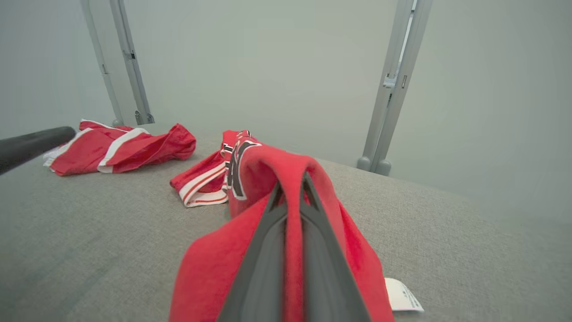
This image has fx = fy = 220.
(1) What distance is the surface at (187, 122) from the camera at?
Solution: 88.0 centimeters, roughly.
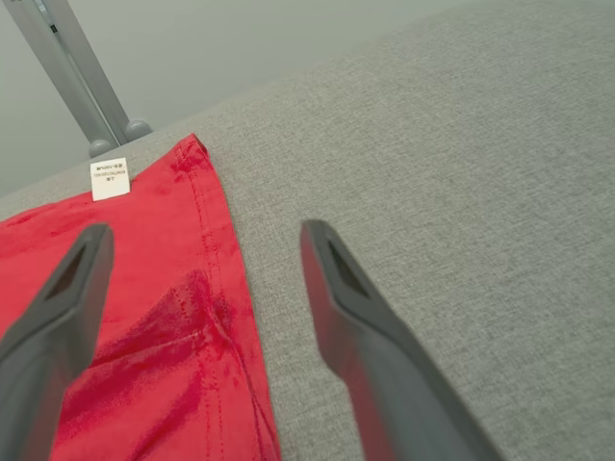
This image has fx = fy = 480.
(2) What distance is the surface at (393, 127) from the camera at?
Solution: 30.1 centimeters, roughly.
